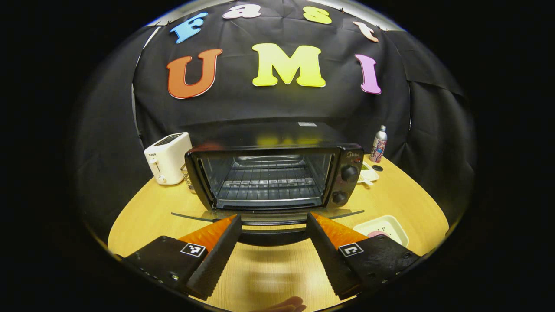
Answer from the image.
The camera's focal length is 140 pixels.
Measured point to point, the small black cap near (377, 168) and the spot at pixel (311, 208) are 36.4 cm apart.
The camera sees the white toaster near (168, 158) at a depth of 33.5 cm.
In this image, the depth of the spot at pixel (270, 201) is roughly 28.2 cm.
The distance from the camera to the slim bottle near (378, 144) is 43.6 cm.
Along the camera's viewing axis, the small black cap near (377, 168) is 43.0 cm out.
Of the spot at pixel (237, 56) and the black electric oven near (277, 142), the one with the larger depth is the spot at pixel (237, 56).
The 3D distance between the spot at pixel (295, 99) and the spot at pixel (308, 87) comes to 9.0 cm.
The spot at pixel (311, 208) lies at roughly 27.2 cm from the camera.
